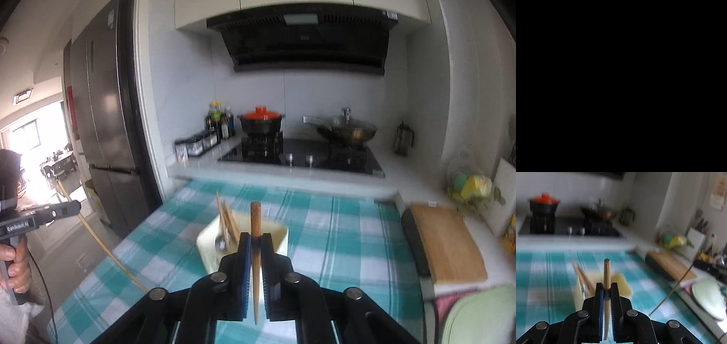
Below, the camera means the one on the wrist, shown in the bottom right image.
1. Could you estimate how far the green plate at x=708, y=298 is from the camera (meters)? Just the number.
0.60
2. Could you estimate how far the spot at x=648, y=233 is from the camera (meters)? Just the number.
1.19
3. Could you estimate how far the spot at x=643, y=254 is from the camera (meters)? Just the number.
0.91
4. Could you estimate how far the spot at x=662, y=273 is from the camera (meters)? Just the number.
0.77
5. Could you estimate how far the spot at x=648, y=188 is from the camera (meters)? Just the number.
1.13
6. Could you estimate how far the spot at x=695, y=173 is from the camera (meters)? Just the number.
0.87
